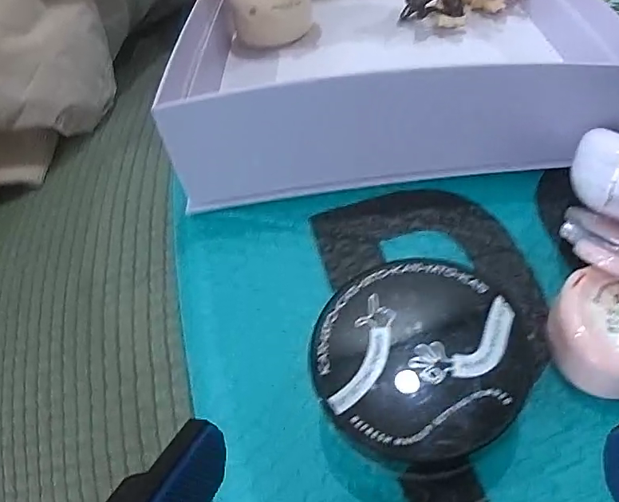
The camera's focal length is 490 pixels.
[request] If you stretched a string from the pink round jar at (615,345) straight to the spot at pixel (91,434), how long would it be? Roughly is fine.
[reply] 20 centimeters
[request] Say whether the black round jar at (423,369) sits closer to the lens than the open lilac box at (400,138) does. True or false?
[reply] true
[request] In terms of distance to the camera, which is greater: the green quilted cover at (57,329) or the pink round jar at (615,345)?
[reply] the green quilted cover
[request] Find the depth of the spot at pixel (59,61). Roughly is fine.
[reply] 26 centimeters
